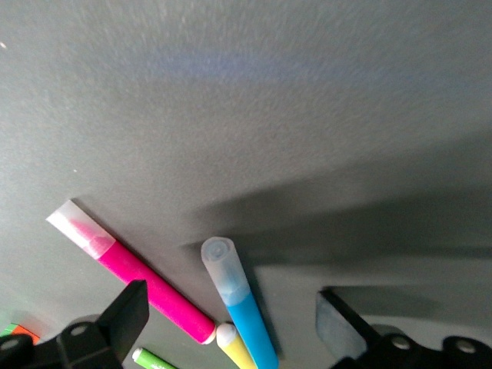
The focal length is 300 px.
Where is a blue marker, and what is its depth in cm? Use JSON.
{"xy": [219, 255], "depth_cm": 12.1}
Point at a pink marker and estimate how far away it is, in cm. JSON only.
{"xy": [72, 222], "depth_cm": 15.7}
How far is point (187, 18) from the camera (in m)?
0.072
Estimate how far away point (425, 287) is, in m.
0.105
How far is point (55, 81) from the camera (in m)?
0.102
